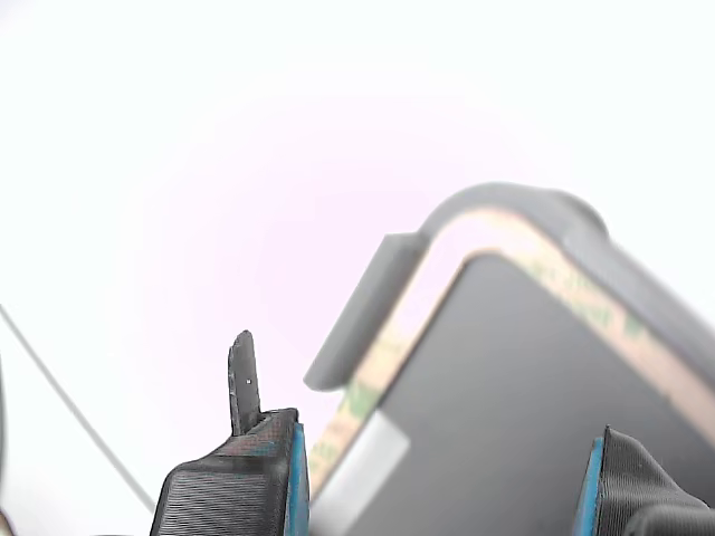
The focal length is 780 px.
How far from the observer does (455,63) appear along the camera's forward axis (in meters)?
0.28

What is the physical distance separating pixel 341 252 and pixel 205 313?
0.08 m

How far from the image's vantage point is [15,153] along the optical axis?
1.378 ft

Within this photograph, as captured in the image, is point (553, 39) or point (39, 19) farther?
point (39, 19)

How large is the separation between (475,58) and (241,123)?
0.11 m

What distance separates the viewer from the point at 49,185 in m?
0.40

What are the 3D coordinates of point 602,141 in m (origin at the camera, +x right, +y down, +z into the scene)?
(0.083, -0.052, 0.259)

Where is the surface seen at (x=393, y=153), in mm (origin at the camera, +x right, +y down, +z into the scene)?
(9, -52, 299)

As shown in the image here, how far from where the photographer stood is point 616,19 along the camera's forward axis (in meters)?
0.25

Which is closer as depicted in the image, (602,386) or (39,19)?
(602,386)

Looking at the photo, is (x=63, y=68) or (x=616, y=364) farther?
(x=63, y=68)

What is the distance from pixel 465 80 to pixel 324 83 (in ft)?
0.20

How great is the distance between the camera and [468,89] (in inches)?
11.07

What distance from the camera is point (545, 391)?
0.764 ft

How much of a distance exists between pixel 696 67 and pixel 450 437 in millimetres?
156

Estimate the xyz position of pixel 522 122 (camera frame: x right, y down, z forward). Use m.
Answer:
(0.056, -0.060, 0.273)

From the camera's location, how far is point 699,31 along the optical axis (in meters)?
0.23

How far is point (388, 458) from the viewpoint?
0.26 metres

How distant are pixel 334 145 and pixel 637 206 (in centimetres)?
12.5

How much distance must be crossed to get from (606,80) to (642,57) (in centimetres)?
1.7

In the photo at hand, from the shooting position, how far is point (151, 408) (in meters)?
0.37
